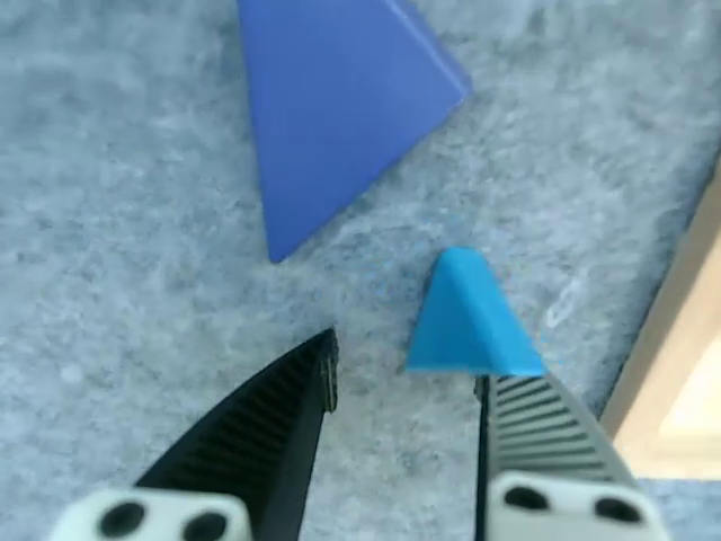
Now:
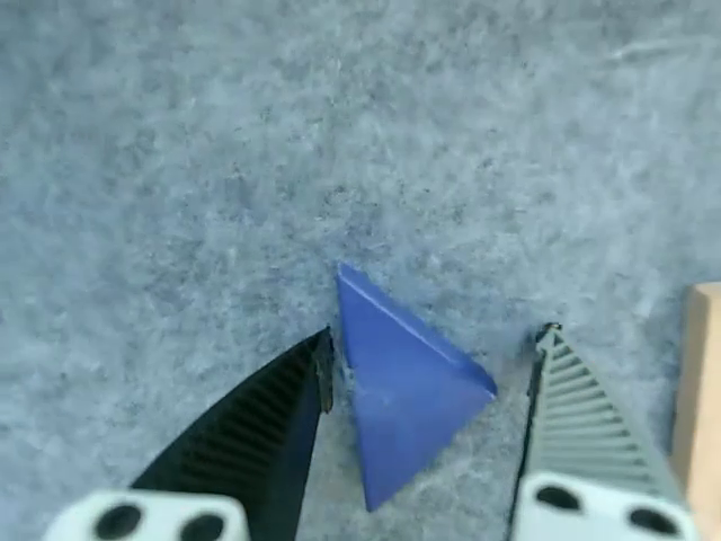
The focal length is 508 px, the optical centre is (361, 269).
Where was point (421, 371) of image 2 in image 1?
[363, 49]
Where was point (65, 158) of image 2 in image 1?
out of view
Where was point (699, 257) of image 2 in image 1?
out of view
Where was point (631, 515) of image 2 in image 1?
on the gripper
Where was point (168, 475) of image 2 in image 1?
on the gripper
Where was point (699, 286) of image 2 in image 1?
out of view
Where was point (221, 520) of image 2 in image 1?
on the gripper
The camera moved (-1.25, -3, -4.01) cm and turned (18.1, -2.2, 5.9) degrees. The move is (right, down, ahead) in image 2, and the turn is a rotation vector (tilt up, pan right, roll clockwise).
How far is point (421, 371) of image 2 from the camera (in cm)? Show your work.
In image 1: (363, 49)
Lens distortion: small
Corrected for the turn = (363, 49) rotated by (-18.1, 2.2, -5.9) degrees = (369, 221)
Parallax in y = 221 − 371 = -150 px
Pixels from centre = 221 − 269 = -48 px
Depth = (focal length × move down − pixels from centre × move ahead) / parallax = (508 × (-3) − (-48) × (-4.01)) / (-150) = (-1524 − 192.48) / (-150) = -1716.48 / (-150) = 11.4 cm
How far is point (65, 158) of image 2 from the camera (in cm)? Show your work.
In image 1: out of view, so can't triangulate
Depth ≈ 11.0 cm
